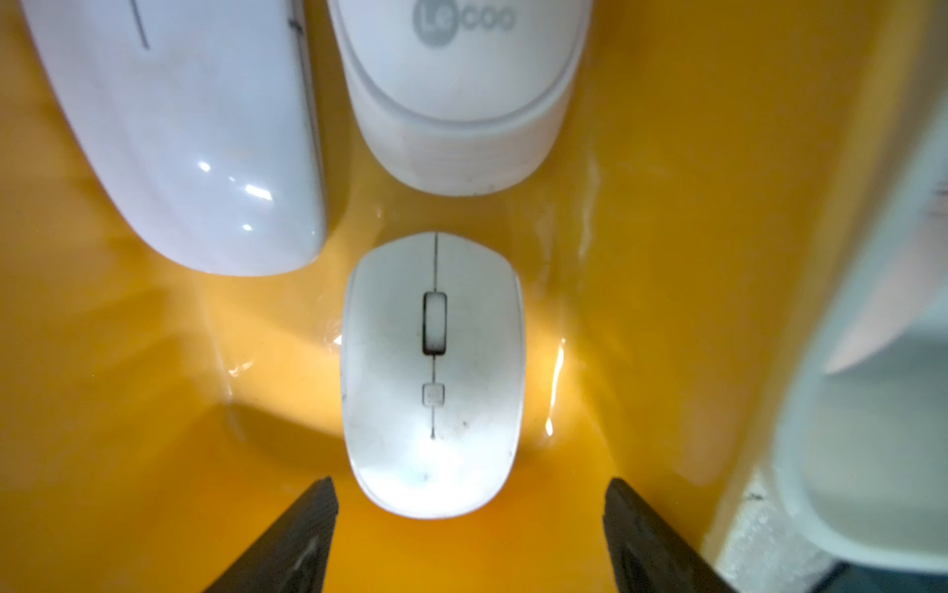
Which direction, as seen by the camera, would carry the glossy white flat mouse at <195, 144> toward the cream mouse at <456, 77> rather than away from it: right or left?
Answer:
right
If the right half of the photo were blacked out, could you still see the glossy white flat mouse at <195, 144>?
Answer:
yes
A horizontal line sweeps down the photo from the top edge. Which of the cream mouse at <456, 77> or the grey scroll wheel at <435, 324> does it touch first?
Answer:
the cream mouse
